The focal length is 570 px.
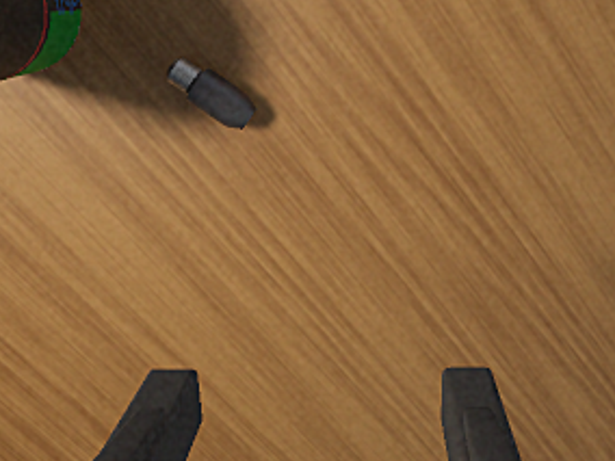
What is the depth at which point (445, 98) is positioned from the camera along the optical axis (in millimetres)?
273

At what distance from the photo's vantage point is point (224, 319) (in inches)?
13.01

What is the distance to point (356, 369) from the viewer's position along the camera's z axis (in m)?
0.339

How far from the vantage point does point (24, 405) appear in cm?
36.0

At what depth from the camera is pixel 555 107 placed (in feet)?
0.890

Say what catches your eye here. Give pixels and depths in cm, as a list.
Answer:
- plug [211, 94]: 26.1 cm

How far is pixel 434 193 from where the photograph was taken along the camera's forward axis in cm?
29.4

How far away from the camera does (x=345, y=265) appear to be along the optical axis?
313 mm

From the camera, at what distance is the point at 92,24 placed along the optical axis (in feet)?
0.887
